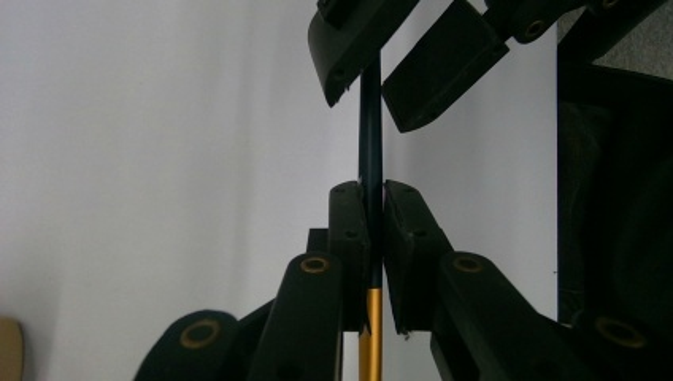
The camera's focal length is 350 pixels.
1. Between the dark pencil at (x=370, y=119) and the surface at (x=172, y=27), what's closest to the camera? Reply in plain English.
The dark pencil at (x=370, y=119) is in front.
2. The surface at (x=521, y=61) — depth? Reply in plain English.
Somewhere near 0.223 metres.
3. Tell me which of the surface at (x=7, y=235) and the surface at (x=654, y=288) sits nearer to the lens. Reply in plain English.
That would be the surface at (x=7, y=235).
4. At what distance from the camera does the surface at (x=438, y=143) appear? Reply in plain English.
0.216 metres, roughly.
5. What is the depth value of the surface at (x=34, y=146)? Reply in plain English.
0.212 metres.
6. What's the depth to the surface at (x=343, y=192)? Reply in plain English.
I'd say 0.097 metres.
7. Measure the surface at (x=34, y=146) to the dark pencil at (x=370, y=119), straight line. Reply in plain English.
It comes to 0.230 metres.
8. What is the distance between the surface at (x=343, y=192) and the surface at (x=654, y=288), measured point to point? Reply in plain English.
It comes to 0.301 metres.
